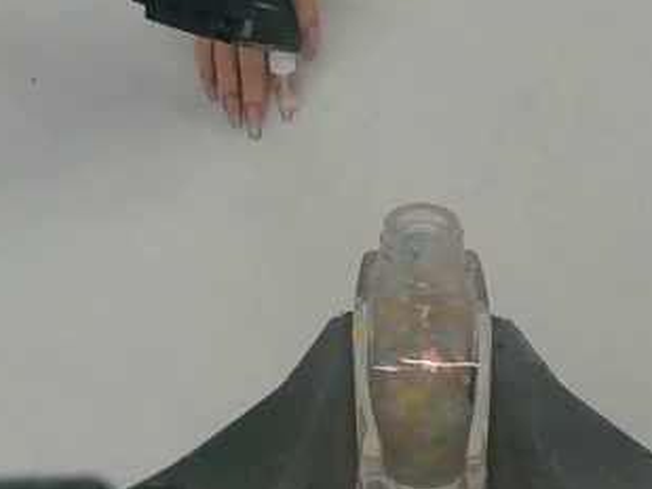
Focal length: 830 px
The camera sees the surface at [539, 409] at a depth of 97 millimeters.
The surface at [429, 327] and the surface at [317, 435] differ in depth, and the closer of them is the surface at [317, 435].
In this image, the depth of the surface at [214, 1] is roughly 428 millimeters.
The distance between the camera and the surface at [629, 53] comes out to 564 millimeters.
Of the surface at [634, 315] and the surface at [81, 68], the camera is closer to the surface at [634, 315].
